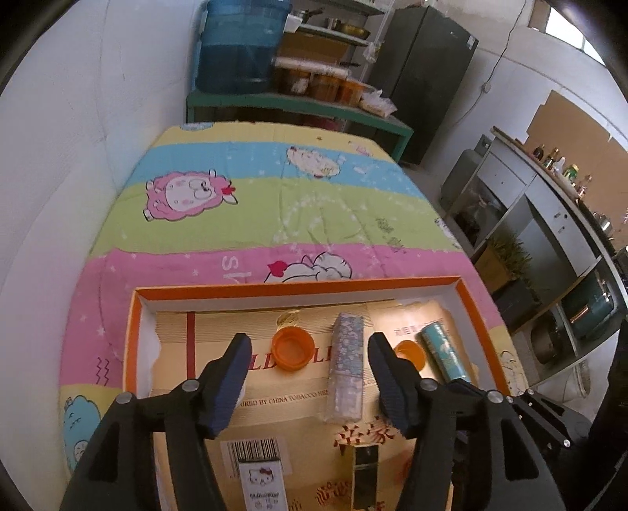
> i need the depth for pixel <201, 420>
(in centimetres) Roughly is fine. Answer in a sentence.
The depth is 6 cm.
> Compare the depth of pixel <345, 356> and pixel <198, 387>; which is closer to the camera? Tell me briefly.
Pixel <198, 387>, I think.
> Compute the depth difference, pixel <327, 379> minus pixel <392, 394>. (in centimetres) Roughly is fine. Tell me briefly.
8 cm behind.
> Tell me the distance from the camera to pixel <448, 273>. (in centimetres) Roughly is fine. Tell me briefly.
Approximately 28 cm.
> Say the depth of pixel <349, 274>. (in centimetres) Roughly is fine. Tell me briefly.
23 cm from the camera.
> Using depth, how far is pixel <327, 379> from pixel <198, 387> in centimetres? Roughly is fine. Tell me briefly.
~11 cm
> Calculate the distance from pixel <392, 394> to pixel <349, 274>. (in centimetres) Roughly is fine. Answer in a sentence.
I'd say 15 cm.
